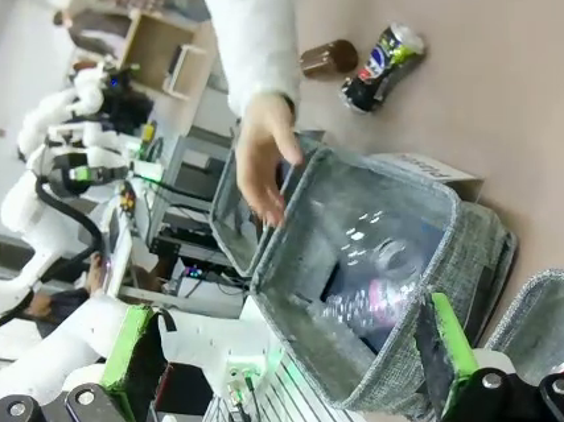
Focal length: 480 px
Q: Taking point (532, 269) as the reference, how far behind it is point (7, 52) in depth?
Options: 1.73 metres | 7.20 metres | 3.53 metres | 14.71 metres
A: 3.53 metres
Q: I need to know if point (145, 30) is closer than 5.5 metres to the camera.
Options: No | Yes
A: Yes
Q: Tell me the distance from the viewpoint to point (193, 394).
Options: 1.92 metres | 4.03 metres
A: 1.92 metres
